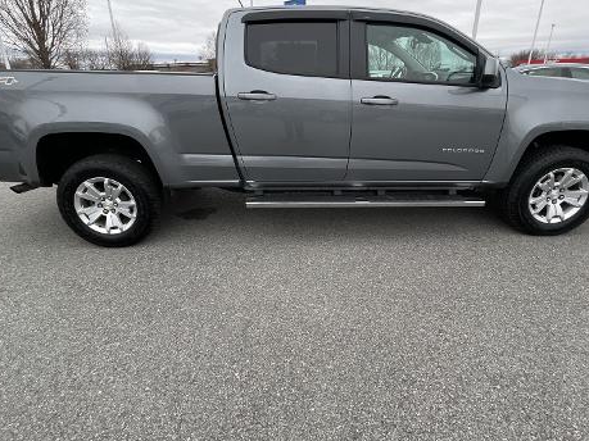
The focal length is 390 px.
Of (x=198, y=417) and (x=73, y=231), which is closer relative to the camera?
(x=198, y=417)

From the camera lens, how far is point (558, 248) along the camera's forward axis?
11.4 feet

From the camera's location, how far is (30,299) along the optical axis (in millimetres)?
2762

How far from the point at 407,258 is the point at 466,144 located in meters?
1.12

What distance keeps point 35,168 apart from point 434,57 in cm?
353

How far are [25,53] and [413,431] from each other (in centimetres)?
2282

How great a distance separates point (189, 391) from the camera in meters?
2.01

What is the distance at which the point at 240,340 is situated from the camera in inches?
93.4

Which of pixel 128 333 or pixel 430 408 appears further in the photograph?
pixel 128 333

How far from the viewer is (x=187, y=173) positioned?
3337 mm

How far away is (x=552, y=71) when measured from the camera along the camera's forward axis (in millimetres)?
8210

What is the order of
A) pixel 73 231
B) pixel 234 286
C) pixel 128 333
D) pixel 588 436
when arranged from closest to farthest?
1. pixel 588 436
2. pixel 128 333
3. pixel 234 286
4. pixel 73 231

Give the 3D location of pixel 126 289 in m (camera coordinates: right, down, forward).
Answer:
(-1.24, 0.50, 2.89)

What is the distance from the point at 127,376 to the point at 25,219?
9.65 ft

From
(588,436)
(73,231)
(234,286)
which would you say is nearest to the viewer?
(588,436)

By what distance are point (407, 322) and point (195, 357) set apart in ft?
4.33

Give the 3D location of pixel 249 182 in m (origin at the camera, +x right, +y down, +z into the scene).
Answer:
(-0.40, -0.34, 3.46)

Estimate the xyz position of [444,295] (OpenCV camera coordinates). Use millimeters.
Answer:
(1068, 529, 2796)

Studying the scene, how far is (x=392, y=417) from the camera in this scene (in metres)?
1.87

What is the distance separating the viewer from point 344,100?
10.4 feet

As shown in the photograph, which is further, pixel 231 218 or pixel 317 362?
pixel 231 218

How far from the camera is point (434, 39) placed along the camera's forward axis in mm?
3310

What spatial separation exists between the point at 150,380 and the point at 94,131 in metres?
2.06
